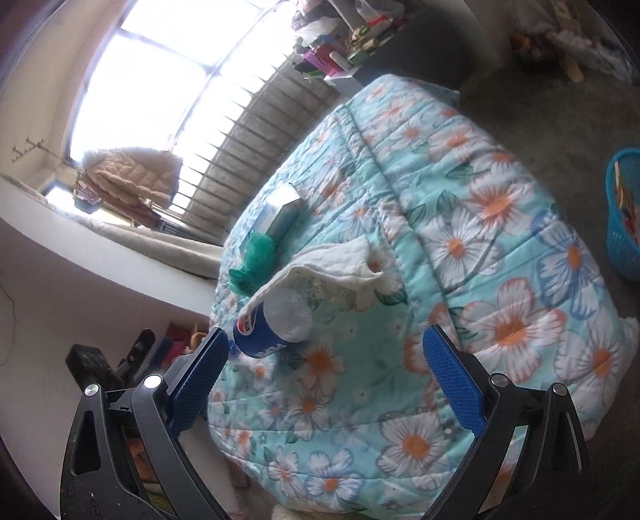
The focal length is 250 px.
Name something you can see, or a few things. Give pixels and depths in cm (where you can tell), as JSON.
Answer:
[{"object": "quilt", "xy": [500, 248], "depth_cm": 14.3}, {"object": "blue basket", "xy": [624, 216]}, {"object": "bottle", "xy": [276, 324], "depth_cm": 22.2}]

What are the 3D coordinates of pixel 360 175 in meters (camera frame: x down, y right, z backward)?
(-0.108, 0.041, -0.285)

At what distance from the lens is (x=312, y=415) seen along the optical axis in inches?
8.14

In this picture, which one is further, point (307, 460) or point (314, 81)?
point (314, 81)

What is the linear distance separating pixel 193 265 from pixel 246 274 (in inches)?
51.39

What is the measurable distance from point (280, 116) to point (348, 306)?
7.214 ft

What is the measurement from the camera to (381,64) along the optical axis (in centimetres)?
68.5

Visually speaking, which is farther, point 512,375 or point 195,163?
point 195,163

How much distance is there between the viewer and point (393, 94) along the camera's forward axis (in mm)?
314

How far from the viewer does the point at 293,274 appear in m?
0.189

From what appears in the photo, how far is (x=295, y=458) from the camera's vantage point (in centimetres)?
19.3

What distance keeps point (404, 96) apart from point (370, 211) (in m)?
0.209

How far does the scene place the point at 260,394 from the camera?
11.04 inches

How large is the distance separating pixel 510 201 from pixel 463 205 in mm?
42

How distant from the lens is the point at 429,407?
0.450ft

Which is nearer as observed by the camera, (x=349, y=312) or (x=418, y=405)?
(x=418, y=405)

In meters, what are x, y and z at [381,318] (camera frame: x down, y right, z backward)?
(0.044, 0.044, -0.194)

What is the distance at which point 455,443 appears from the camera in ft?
0.368
